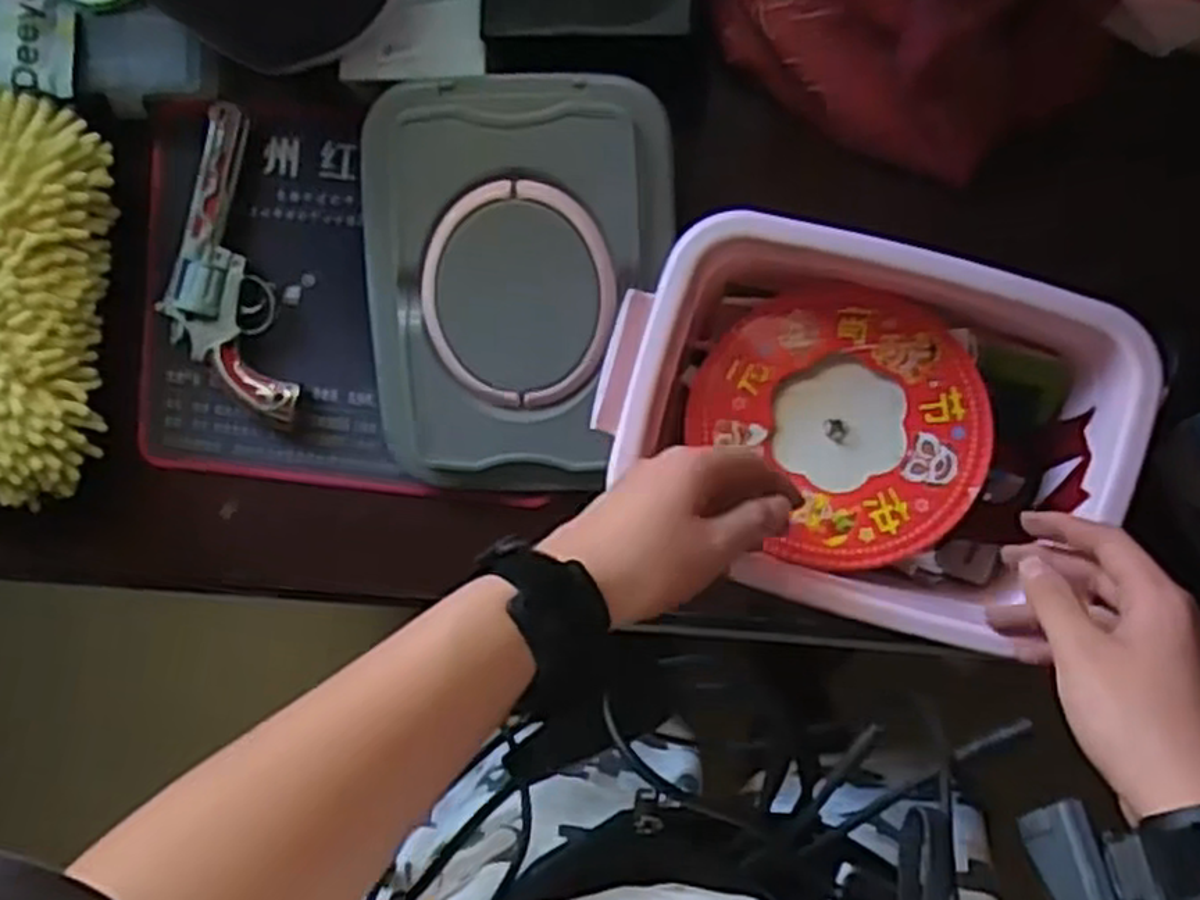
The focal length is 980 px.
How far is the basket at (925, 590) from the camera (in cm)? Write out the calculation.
Edges: (606, 352), (1128, 508)
True size ≈ 29.3 cm
Apparent size = √((1128 − 606)² + (508 − 352)²) = 545 px
Depth = focal length × true size / apparent size = 980 × 29.3 / 545 = 52.7 cm
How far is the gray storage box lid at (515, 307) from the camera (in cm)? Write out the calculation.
Edges: (521, 75), (523, 493)
True size ≈ 25.2 cm
Apparent size = √((523 − 521)² + (493 − 75)²) = 418 px
Depth = focal length × true size / apparent size = 980 × 25.2 / 418 = 59.1 cm
